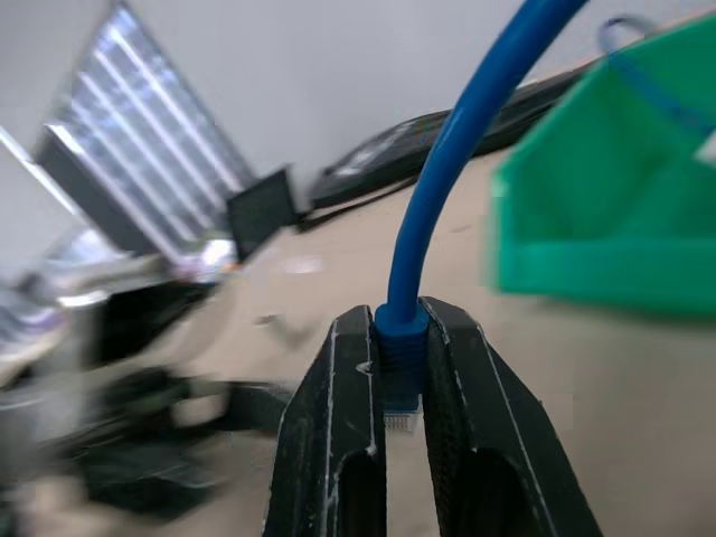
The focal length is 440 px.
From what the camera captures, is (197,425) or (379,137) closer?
(197,425)

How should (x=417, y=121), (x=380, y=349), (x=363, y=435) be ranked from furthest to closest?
1. (x=417, y=121)
2. (x=380, y=349)
3. (x=363, y=435)

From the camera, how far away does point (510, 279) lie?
20.1 cm

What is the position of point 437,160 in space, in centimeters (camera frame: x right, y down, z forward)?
(1.3, -1.7, 6.9)

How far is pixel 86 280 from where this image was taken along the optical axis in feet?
0.615

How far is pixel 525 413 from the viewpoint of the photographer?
0.063 meters

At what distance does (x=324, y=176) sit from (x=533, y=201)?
551 mm

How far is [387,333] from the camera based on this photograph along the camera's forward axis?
0.082 meters

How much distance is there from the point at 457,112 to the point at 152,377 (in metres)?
0.189

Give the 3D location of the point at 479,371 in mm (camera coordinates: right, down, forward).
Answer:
(20, 16, 68)

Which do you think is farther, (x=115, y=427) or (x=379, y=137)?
(x=379, y=137)

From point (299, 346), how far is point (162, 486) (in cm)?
16.9

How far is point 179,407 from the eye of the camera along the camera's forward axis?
0.680ft

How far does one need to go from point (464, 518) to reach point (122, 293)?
0.568 feet

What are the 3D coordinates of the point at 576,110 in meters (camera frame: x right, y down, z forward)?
(0.121, -0.086, 0.235)

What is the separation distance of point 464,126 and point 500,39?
1.2cm

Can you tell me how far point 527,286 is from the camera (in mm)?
195

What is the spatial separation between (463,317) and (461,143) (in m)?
0.033

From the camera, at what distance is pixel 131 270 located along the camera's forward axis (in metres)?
0.194

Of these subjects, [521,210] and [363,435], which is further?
[521,210]

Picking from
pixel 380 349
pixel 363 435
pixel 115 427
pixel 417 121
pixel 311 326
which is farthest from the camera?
pixel 417 121

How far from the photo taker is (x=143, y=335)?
20.0cm

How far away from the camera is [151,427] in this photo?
7.63 inches
